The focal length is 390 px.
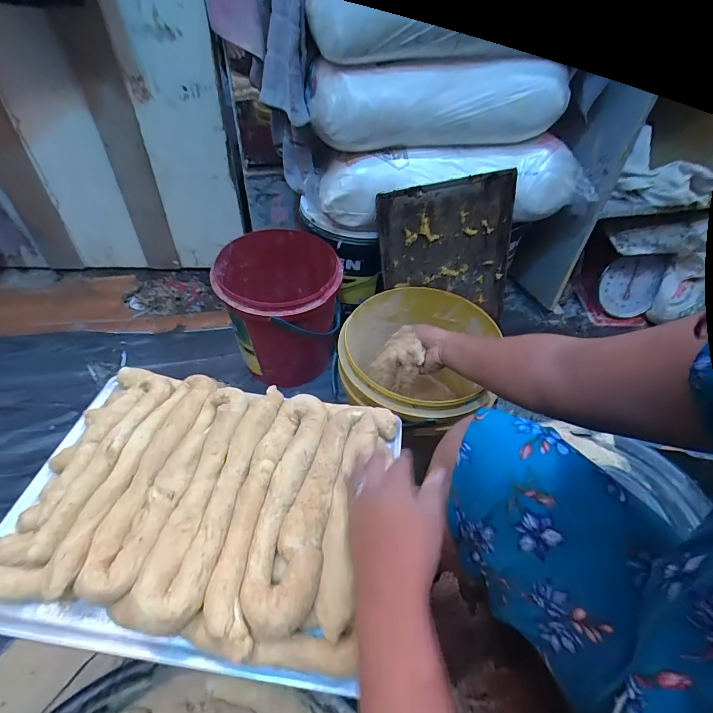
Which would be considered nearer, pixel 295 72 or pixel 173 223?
pixel 295 72

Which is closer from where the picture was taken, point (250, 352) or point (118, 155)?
point (250, 352)

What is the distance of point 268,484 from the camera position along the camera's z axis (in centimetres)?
46.1

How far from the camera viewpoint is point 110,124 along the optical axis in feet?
3.22

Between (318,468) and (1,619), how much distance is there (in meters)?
0.35

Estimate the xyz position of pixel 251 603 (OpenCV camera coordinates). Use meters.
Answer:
(-0.101, 0.239, 0.372)

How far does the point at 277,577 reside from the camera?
415 mm

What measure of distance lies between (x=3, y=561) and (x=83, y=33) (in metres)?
1.00

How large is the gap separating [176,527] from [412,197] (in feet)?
2.40

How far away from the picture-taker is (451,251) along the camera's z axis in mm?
921

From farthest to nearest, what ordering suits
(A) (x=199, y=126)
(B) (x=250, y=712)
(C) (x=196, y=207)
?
1. (C) (x=196, y=207)
2. (A) (x=199, y=126)
3. (B) (x=250, y=712)

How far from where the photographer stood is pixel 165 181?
1.11 meters

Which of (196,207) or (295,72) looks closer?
(295,72)

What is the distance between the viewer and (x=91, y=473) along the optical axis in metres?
0.45

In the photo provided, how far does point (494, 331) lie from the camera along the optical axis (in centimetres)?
72.8

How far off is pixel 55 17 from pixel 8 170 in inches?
18.46

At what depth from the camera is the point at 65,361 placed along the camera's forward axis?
1.01m

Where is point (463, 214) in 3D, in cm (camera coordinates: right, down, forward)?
(24.0, -32.1, 87.0)

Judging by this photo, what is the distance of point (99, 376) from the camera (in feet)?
3.31

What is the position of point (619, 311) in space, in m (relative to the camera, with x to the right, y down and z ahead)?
(0.796, -0.136, 1.165)

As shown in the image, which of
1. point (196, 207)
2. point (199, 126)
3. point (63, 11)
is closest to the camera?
point (63, 11)

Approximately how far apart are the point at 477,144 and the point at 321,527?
81.9 centimetres

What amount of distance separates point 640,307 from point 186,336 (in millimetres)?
1329
